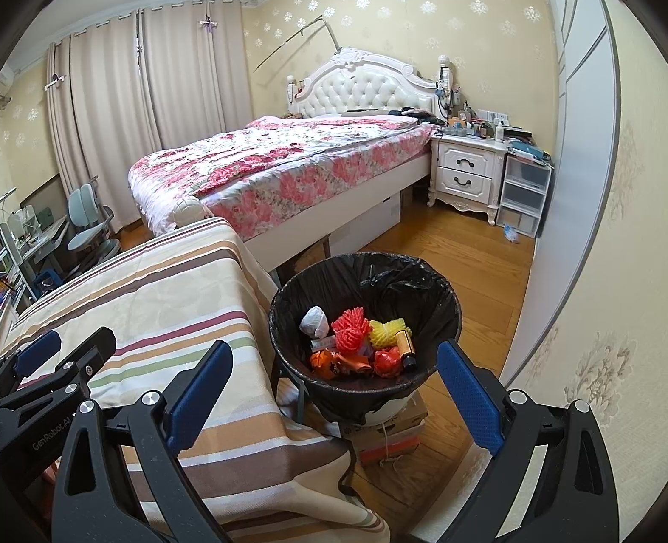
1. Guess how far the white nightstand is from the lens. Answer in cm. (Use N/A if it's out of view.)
148.9 centimeters
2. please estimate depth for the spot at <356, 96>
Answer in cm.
203.7 centimeters
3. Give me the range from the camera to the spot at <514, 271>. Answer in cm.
116.9 centimeters
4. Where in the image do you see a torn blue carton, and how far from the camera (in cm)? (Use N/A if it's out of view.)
N/A
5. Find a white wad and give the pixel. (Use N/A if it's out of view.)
<316, 322>
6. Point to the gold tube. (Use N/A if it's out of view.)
<406, 348>
